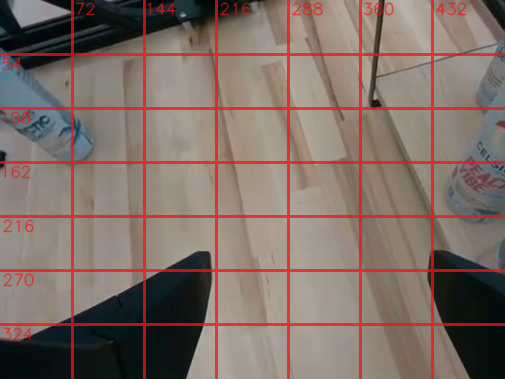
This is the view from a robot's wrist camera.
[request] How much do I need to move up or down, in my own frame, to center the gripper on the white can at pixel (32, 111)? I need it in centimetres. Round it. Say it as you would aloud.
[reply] Up by one centimetre
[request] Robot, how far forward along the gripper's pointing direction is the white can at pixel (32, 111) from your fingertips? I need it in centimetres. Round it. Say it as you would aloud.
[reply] Thirty-one centimetres
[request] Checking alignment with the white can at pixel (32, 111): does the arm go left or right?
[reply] Left
